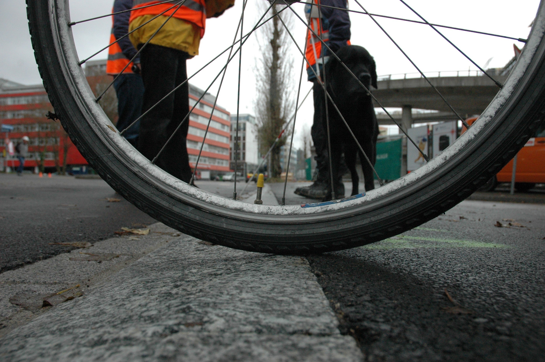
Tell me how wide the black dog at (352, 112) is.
It measures about 244 millimeters.
